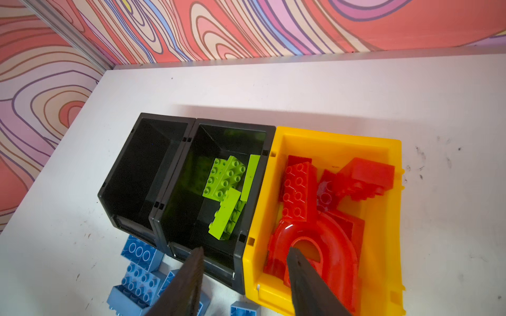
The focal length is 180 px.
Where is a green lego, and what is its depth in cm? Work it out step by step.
Position in the image: (253, 157)
Endpoints: (243, 201), (255, 154)
Apparent size = sqrt((255 - 243)^2 + (201 - 154)^2) = 49 px
True size: about 6.4 cm
Distance from the camera = focal length * true size / apparent size = 180 * 6.4 / 49 = 23.5 cm
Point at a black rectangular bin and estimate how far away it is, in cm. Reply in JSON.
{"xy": [181, 216], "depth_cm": 24.7}
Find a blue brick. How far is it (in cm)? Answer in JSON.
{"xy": [139, 252], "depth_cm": 27.5}
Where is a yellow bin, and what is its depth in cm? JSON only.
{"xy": [331, 149], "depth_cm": 19.5}
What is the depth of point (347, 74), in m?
0.30
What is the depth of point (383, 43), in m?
0.31
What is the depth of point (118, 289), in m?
0.26
